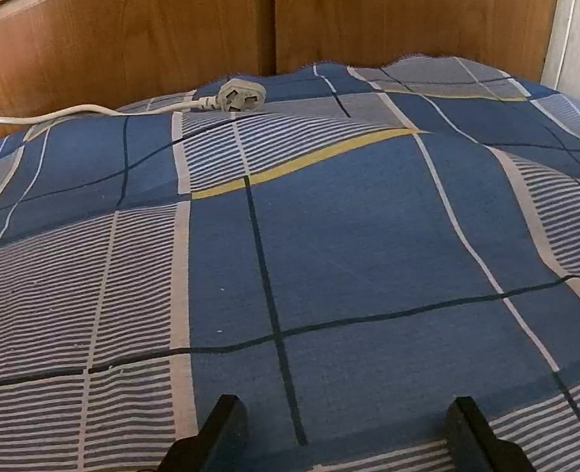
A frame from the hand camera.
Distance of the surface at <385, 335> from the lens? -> roughly 13.8 cm
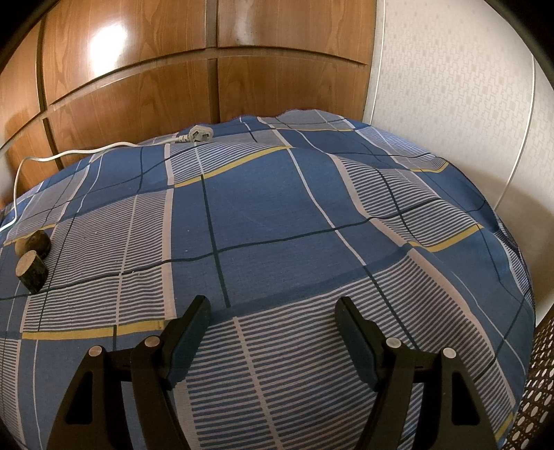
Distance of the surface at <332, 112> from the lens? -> roughly 45.0 cm
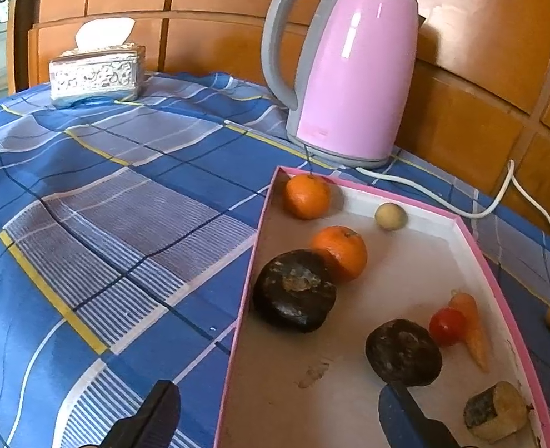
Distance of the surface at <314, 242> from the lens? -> roughly 22.7 cm
